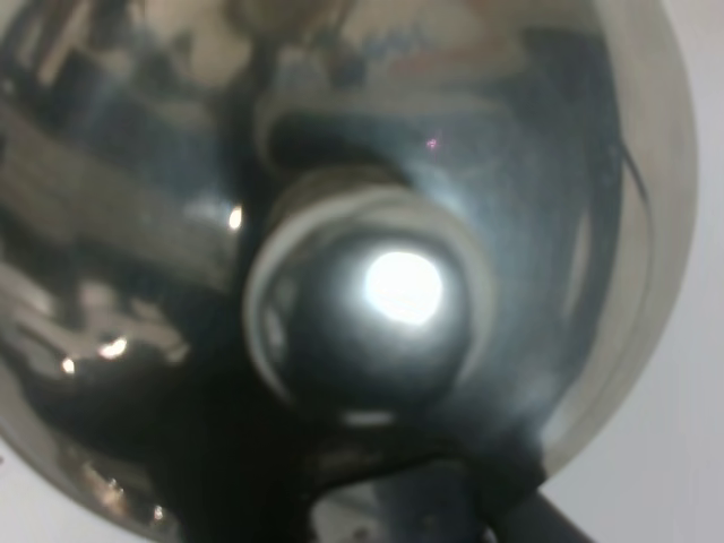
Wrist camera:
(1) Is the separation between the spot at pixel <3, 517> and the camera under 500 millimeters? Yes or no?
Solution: yes
